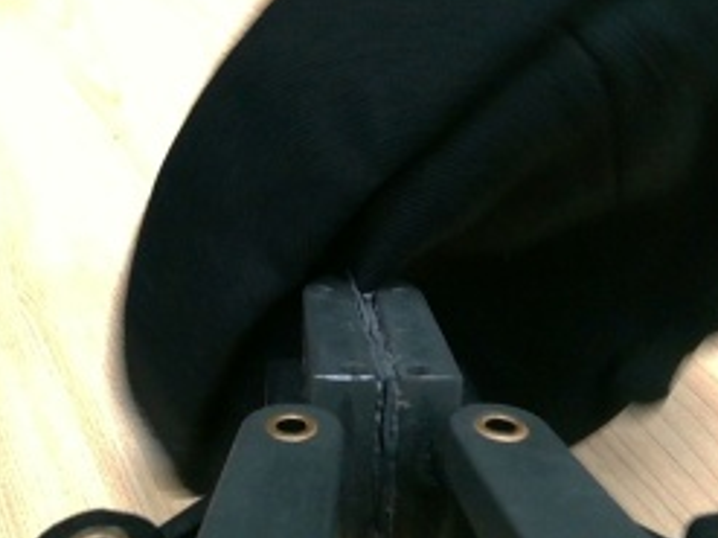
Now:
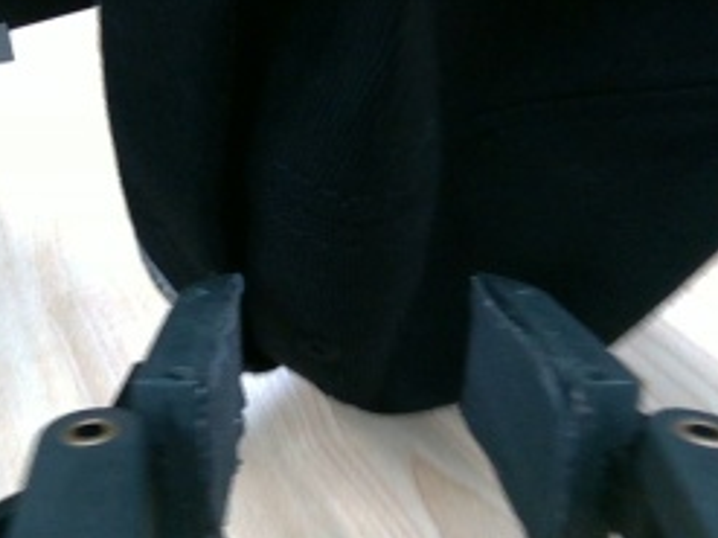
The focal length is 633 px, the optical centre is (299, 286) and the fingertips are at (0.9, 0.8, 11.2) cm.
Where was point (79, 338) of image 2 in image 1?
[52, 326]
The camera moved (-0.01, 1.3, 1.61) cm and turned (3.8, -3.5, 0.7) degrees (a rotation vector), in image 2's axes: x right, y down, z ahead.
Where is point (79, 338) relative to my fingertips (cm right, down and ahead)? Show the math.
Match in image 1: (52, 326)
Lens distortion: small
Without the rotation = (52, 326) rotated by (-3.8, 3.5, -0.7) degrees = (95, 370)
Disparity in y = 370 - 338 = 32 px
Pixels from centre = 370 - 286 = 84 px
Depth = (focal length * move down - pixels from centre * move ahead) / disparity = (633 * 1.3 - 84 * 1.61) / 32 = (822.9 - 135.24) / 32 = 687.66 / 32 = 21.5 cm
Right of the camera = (x - centre x) * depth / focal length = (79 - 299) * 21.5 / 633 = -7.5 cm
Down from the camera = (y - centre y) * depth / focal length = (338 - 286) * 21.5 / 633 = 1.8 cm
Offset = (right, down, depth) - fingertips = (-7.5, 1.8, 21.5) - (0.9, 0.8, 11.2) = (-8.4, 1.0, 10.3) cm
Between the fingers? no
